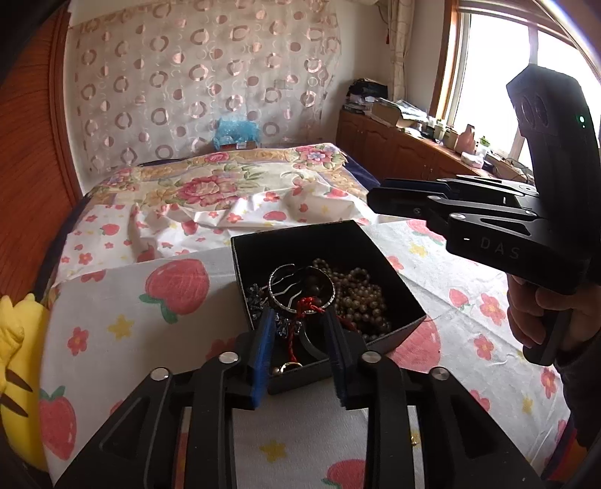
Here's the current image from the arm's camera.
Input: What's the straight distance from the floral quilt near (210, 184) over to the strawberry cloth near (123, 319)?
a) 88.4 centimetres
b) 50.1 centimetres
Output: a
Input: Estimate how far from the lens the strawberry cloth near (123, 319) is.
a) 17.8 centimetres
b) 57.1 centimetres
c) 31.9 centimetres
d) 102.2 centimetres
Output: a
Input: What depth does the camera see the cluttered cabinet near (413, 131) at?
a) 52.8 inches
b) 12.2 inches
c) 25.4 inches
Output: a
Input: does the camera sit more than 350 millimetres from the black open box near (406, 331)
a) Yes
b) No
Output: b
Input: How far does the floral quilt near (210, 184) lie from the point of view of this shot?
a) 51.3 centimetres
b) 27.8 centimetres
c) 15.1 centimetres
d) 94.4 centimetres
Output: d
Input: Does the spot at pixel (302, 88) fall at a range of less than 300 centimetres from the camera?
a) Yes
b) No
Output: a
